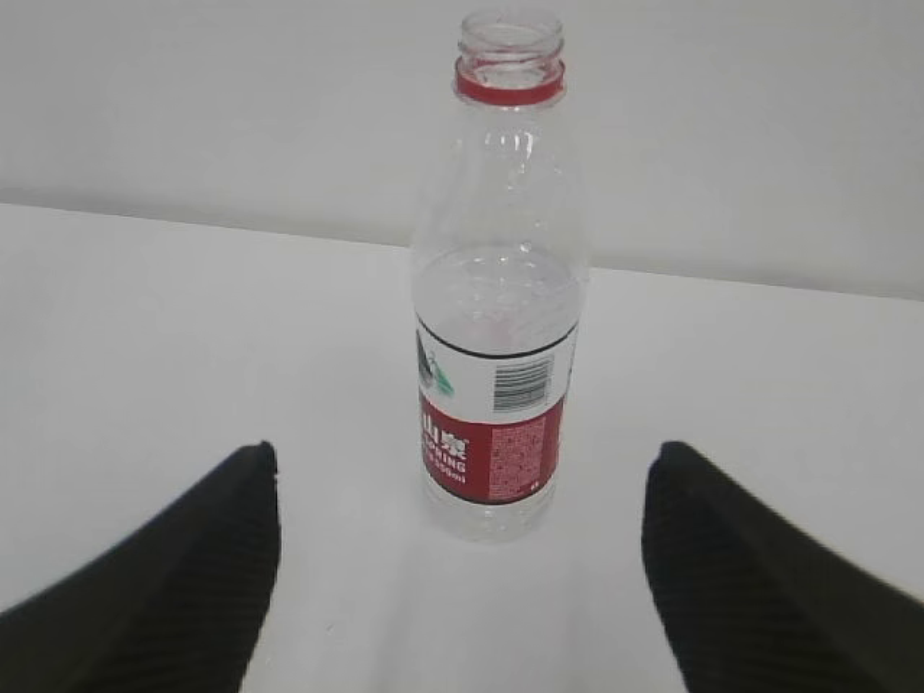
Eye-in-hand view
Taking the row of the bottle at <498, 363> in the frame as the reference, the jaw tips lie below it.
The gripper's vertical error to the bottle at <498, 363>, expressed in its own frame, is 4.3 centimetres down.
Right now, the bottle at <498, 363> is 12.7 centimetres from the gripper tips.
